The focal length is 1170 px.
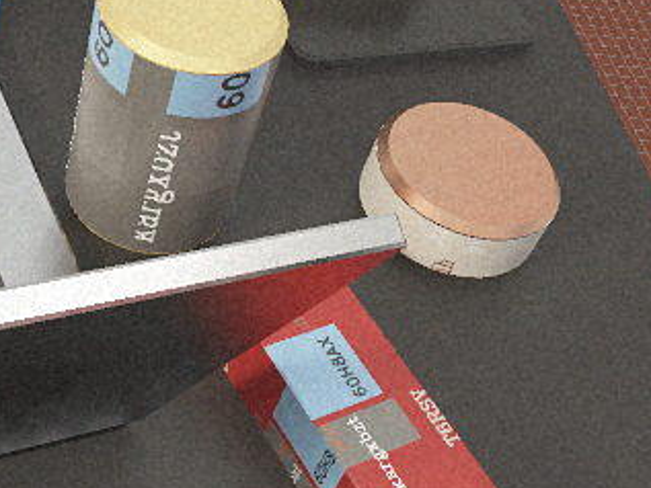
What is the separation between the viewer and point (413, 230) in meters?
0.520

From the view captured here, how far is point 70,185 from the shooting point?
0.489 m

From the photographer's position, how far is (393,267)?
53.1 centimetres

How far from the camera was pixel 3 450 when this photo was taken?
0.396 meters

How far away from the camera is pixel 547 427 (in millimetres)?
496

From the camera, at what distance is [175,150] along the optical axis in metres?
0.445

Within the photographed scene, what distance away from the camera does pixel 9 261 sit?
0.455 m

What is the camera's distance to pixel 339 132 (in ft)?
1.905
